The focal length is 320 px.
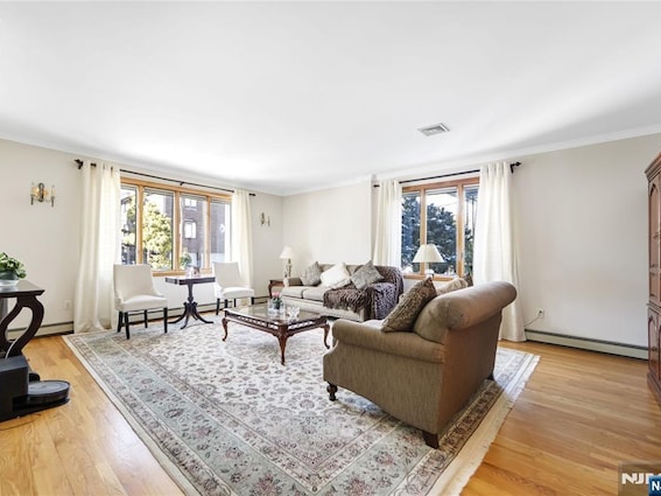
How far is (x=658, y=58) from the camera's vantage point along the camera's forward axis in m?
2.31

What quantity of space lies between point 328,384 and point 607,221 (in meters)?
3.71

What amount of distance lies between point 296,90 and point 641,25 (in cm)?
228

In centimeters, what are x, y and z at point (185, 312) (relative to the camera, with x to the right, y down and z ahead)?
(-215, 95, 462)

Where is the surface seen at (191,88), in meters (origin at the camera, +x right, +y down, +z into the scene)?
(-1.18, -1.35, 2.64)

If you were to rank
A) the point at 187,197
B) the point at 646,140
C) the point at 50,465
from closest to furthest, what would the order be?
the point at 50,465 → the point at 646,140 → the point at 187,197

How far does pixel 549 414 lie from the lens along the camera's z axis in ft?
7.67

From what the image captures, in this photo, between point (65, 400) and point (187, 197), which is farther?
point (187, 197)

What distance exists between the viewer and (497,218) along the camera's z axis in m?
4.40

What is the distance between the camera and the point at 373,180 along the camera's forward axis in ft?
18.7

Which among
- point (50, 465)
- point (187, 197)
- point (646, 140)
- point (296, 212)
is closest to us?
point (50, 465)

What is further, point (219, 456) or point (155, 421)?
point (155, 421)

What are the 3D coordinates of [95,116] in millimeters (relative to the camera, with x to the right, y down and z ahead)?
(-2404, -1342, 3148)

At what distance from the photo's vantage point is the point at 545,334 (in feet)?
13.6

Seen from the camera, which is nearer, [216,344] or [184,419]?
[184,419]

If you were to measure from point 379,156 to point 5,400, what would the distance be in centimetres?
453

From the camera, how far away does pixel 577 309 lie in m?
3.96

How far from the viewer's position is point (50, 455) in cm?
170

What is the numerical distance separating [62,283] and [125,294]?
832 mm

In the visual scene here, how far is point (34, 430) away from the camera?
1940mm

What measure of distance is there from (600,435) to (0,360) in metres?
4.12

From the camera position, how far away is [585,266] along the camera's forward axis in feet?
12.9

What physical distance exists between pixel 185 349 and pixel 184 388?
3.46 feet
